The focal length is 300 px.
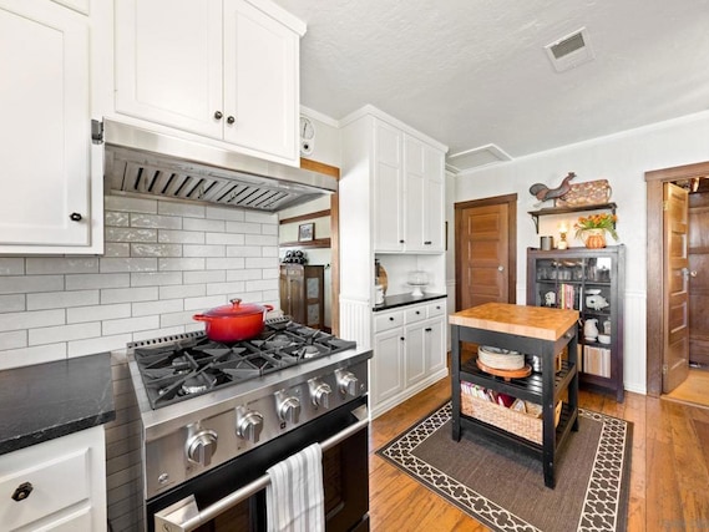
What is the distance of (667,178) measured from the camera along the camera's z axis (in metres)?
2.66

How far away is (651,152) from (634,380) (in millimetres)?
2159

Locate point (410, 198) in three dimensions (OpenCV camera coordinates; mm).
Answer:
(534, -637, 2822)

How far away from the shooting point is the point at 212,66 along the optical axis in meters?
1.23

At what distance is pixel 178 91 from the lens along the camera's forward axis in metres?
1.15

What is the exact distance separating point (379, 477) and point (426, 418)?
2.51ft

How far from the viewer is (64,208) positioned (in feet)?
3.10

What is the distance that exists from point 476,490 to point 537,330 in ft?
3.13

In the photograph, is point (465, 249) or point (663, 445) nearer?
point (663, 445)

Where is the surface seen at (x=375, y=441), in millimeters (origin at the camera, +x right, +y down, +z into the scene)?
(152, 1247, 2115)

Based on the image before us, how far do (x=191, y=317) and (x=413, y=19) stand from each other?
1.89m

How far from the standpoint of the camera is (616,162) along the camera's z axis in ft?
9.62

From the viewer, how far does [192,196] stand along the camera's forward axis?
1434mm

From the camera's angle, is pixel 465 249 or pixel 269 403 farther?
pixel 465 249

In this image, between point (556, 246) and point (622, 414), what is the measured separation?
162 centimetres

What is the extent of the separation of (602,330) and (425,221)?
2018mm

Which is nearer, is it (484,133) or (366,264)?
(366,264)

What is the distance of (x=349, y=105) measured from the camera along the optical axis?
237 centimetres

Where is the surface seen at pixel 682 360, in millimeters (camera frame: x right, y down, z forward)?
(3267, 944, 2935)

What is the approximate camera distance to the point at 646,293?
2758 millimetres

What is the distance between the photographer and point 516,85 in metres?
2.11

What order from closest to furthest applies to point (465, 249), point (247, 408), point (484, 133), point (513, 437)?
point (247, 408), point (513, 437), point (484, 133), point (465, 249)

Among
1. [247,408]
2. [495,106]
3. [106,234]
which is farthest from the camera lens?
[495,106]
